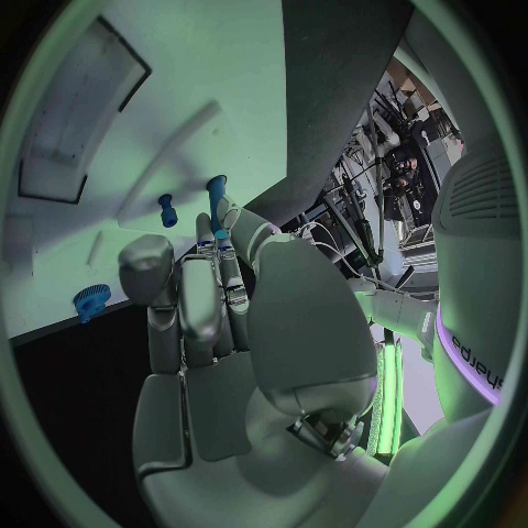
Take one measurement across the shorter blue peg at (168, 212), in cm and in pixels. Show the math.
Real span ≈ 2.2 cm
Edge pixels: (165, 195), (171, 226)
Span in pixels = √((171 - 165)² + (226 - 195)²) = 32 px
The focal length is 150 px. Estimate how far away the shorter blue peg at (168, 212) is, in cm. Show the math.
Depth = focal length · real span / span in pixels = 150 · 2.2 / 32 = 10.3 cm
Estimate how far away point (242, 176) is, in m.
0.15
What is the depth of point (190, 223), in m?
0.17
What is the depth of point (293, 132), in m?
0.14
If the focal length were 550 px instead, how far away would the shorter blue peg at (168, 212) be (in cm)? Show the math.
Depth = focal length · real span / span in pixels = 550 · 2.2 / 32 = 37.8 cm
